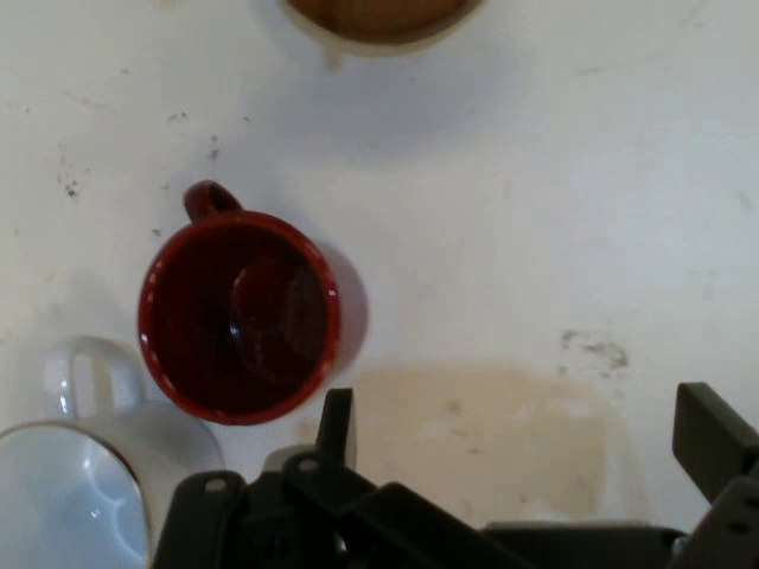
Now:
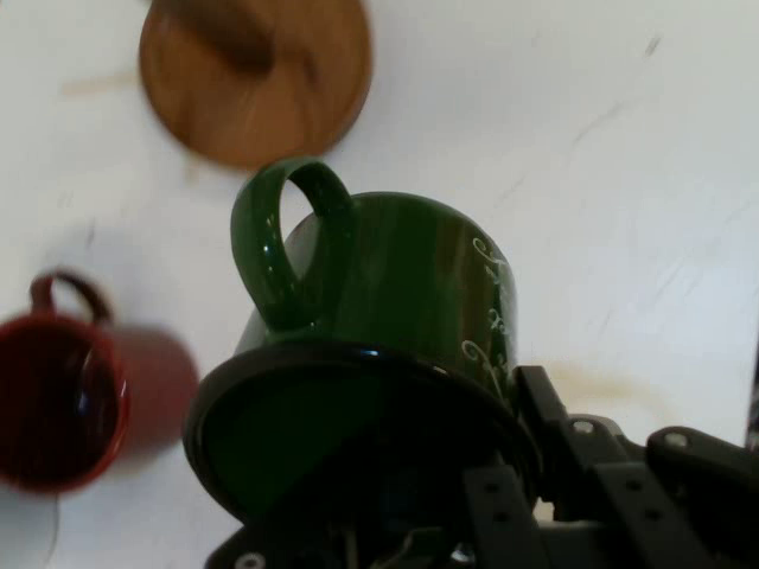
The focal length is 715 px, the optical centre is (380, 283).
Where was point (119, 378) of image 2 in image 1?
[323, 273]
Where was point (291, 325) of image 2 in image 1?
moved
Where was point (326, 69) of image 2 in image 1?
out of view
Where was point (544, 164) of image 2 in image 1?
out of view
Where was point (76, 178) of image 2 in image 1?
[187, 90]
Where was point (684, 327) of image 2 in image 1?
out of view
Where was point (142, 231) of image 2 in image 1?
[274, 135]
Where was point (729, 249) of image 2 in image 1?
out of view
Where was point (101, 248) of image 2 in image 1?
[230, 161]
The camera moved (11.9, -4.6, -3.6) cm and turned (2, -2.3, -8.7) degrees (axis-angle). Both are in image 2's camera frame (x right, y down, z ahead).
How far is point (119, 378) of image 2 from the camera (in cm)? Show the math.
In image 1: (323, 273)
Lens distortion: small
Without the rotation = (323, 273) rotated by (-2, 2.3, 8.7) degrees = (352, 292)
Shift in x = 352 - 119 = 233 px
Pixels from centre = 352 - 380 = -28 px
Depth = (focal length * move right - pixels from centre * move ahead) / shift = (715 * 11.9 - (-28) * (-3.6)) / 233 = (8508.5 - 100.8) / 233 = 8407.7 / 233 = 36.1 cm
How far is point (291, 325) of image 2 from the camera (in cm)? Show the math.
In image 1: it moved, so can't triangulate
Depth by eye ~ 14.1 cm
